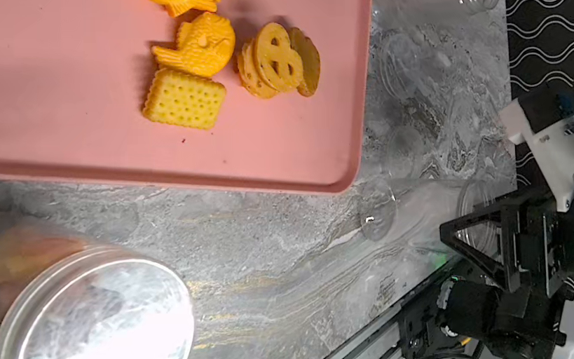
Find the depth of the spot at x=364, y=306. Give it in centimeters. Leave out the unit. 47.4
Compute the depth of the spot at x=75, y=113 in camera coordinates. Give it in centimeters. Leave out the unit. 29.8
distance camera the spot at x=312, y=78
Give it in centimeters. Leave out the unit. 38.6
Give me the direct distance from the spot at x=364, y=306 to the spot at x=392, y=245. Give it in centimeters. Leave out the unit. 6.9
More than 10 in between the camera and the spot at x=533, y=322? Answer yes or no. Yes
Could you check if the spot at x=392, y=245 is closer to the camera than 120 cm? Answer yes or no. Yes
